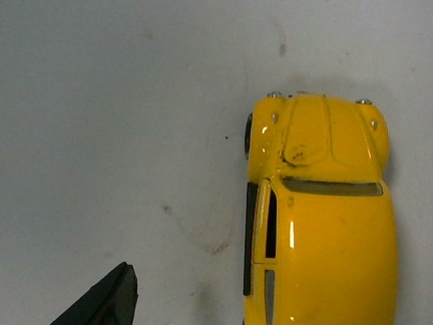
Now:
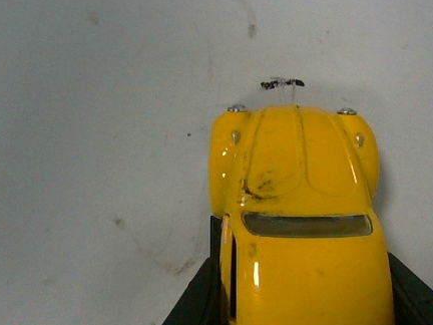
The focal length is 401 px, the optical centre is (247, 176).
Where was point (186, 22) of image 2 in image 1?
[227, 40]
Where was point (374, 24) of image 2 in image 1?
[387, 48]
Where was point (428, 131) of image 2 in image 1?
[430, 143]
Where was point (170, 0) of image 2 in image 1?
[214, 21]
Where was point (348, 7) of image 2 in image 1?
[365, 32]
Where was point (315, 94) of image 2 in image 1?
hidden
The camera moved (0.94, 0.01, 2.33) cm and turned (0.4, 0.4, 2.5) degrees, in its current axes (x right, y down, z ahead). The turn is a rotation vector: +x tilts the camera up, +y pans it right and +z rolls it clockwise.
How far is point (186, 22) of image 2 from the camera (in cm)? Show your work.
In image 1: (227, 40)
Lens distortion: small
Corrected for the turn = (227, 40) rotated by (-0.4, -0.4, -2.5) degrees = (218, 44)
Disparity in x = 218 - 186 = 32 px
Pixels from centre = 218 - 247 = -29 px
Depth = (focal length * move right - pixels from centre * move ahead) / disparity = (401 * 0.94 - (-29) * 2.33) / 32 = (376.94 - (-67.57)) / 32 = 444.51 / 32 = 13.9 cm
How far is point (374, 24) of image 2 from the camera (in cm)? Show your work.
In image 1: (387, 48)
Lens distortion: small
Corrected for the turn = (387, 48) rotated by (-0.4, -0.4, -2.5) degrees = (378, 45)
Disparity in y = 45 - 24 = 21 px
Pixels from centre = 45 - 176 = -131 px
Depth = (focal length * move down - pixels from centre * move ahead) / disparity = (401 * 0.01 - (-131) * 2.33) / 21 = (4.01 - (-305.23)) / 21 = 309.24 / 21 = 14.7 cm
